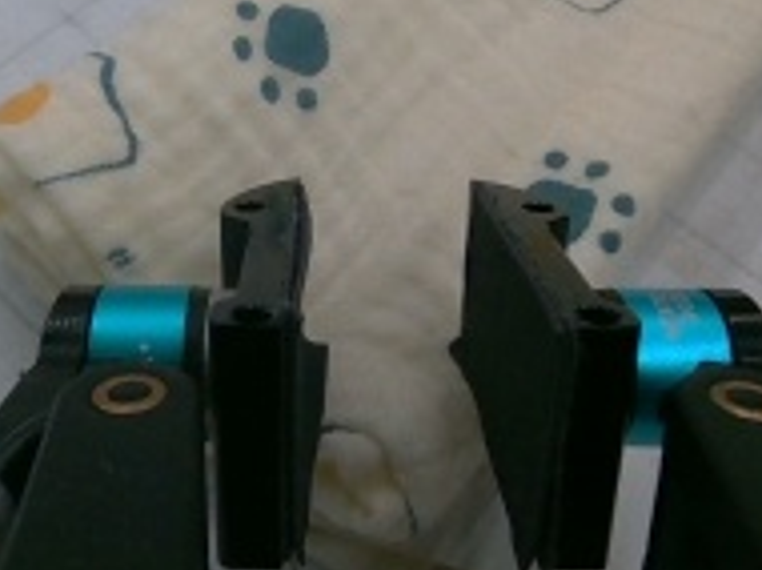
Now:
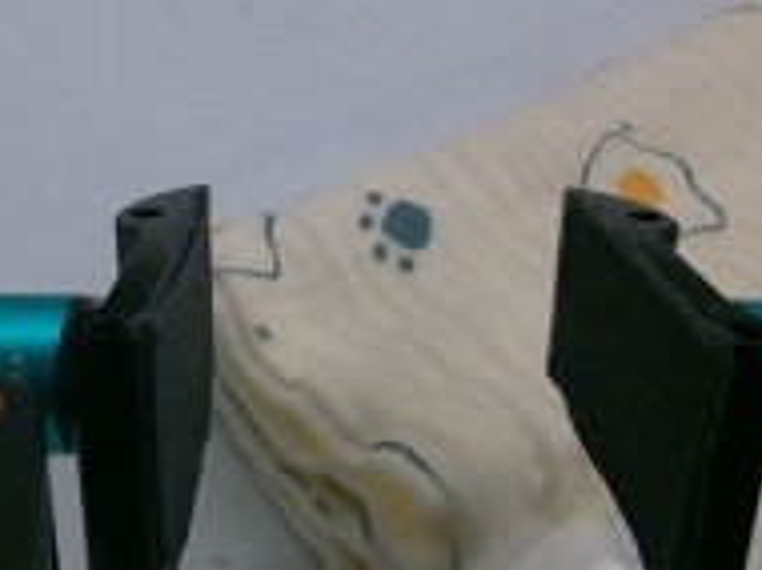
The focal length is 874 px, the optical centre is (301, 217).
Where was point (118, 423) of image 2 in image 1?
on the gripper
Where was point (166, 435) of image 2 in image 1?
on the gripper
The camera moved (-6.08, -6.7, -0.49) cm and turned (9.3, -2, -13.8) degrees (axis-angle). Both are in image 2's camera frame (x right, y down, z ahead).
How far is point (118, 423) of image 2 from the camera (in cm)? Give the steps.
In image 1: it moves with the camera, so can't triangulate
Depth ~ 7.2 cm
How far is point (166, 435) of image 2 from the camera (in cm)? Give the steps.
In image 1: it moves with the camera, so can't triangulate
Depth ~ 7.5 cm
